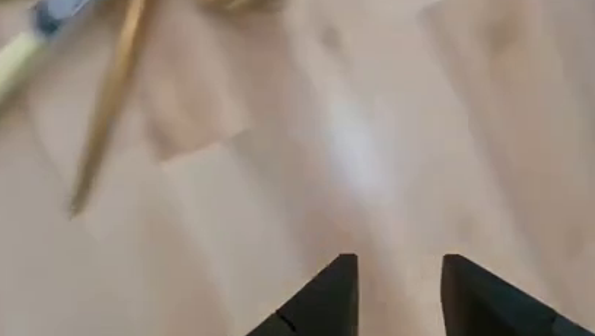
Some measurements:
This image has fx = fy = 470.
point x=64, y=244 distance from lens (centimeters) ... 22.7
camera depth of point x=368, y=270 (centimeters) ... 22.7
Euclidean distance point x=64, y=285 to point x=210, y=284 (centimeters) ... 6.4
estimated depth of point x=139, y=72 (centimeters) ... 24.2
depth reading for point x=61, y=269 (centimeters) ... 22.5
